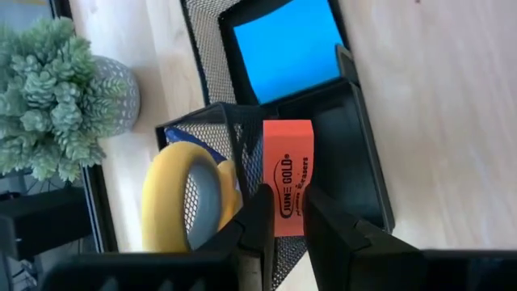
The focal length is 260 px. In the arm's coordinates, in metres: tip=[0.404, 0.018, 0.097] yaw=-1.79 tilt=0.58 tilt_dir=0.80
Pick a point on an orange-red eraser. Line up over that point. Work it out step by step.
Orange-red eraser: pixel (287, 175)
Going straight down, the gripper lands at: (284, 193)
Gap right in the picture: about 0.003 m
Gap up in the picture: about 0.009 m
Picture right, in the arm's axes = (cos(yaw), sin(yaw)) = (cos(-1.79), sin(-1.79)) = (-0.217, -0.976)
Picture up, in the arm's axes = (-sin(yaw), cos(yaw)) = (0.976, -0.217)
Move = gap right * picture right + gap up * picture up = 0.003 * (-0.217, -0.976) + 0.009 * (0.976, -0.217) = (0.008, -0.005) m
Goal = tip + move = (0.404, 0.018) + (0.008, -0.005) = (0.412, 0.013) m
Distance to move = sqrt(0.008^2 + (-0.005)^2) = 0.009 m
Lined up already (within 0.02 m)? 0.009 < 0.02, so yes
